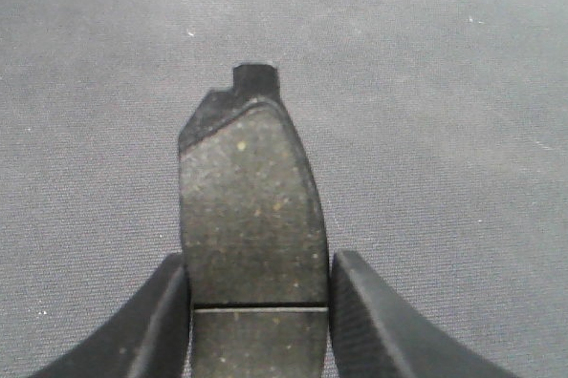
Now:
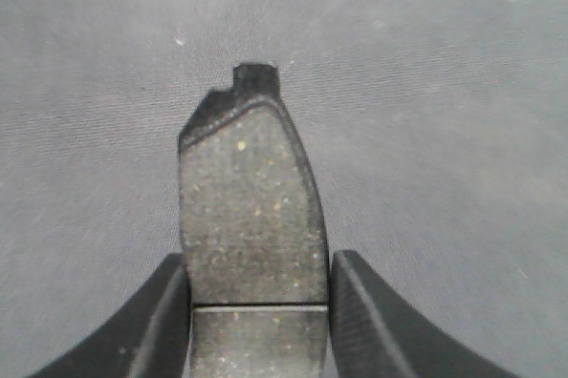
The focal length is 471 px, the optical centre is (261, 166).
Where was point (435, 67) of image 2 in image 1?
[403, 64]
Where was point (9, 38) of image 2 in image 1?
[48, 23]
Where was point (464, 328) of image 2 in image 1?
[429, 262]
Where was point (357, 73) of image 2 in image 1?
[338, 64]
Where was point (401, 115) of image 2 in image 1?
[375, 97]
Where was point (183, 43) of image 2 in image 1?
[193, 35]
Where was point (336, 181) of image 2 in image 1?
[319, 142]
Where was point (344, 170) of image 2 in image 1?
[326, 134]
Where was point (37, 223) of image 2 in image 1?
[59, 160]
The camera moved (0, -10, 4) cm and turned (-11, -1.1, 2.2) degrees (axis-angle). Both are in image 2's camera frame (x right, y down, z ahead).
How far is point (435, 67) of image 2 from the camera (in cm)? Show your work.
In image 1: (403, 64)
Lens distortion: small
Corrected for the turn = (403, 64) rotated by (11, 1.1, -2.2) degrees = (416, -43)
Parallax in y = -43 − 67 = -110 px
Pixels from centre = -43 − 166 = -209 px
Depth = (focal length × move down − pixels from centre × move ahead) / parallax = (471 × (-10) − (-209) × 4) / (-110) = (-4710 − (-836)) / (-110) = -3874 / (-110) = 35.2 cm
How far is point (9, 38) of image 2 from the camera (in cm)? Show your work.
In image 1: (48, 23)
Lens distortion: small
Corrected for the turn = (48, 23) rotated by (11, 1.1, -2.2) degrees = (35, -72)
Parallax in y = -72 − 38 = -110 px
Pixels from centre = -72 − 166 = -238 px
Depth = (focal length × move down − pixels from centre × move ahead) / parallax = (471 × (-10) − (-238) × 4) / (-110) = (-4710 − (-952)) / (-110) = -3758 / (-110) = 34.2 cm
